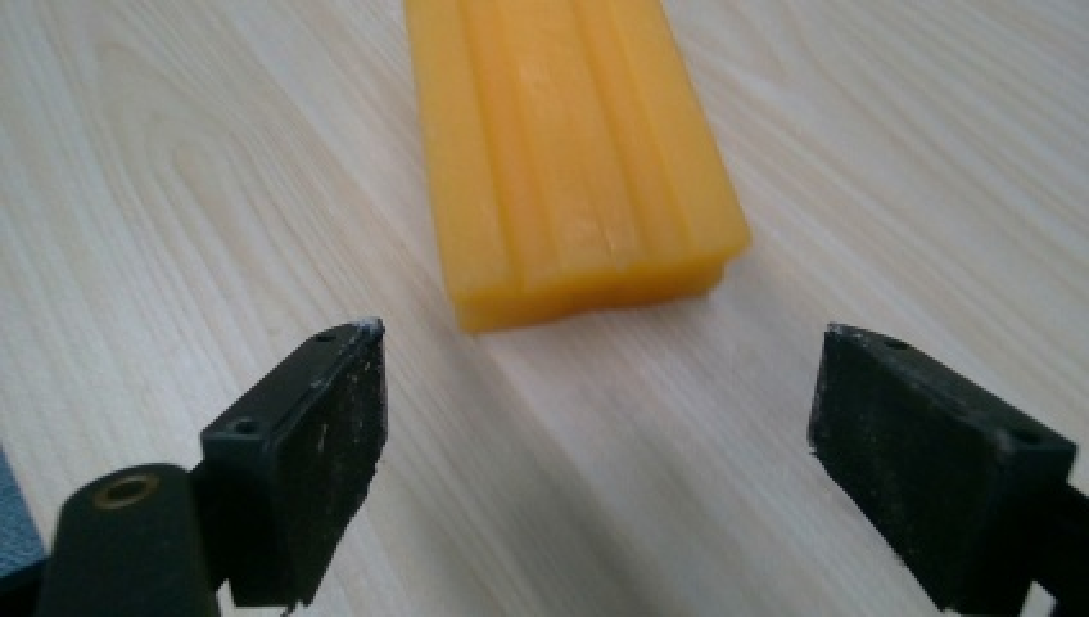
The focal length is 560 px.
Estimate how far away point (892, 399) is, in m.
0.07
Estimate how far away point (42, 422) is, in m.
0.14
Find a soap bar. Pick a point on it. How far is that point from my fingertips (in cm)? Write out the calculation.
Where the fingertips would meet: at (587, 340), depth ≈ 11.2 cm
Soap bar: at (592, 219), depth ≈ 13.2 cm
Forward = object depth − fingertip depth = 13.2 − 11.2 = 2.0 cm
Right of the fingertips ≈ 0.3 cm
Down from the fingertips ≈ -2.7 cm
Distance = √(forward² + right² + down²) = √(2.0² + 0.3² + (-2.7)²) = 3.4 cm
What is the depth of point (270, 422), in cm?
6.2
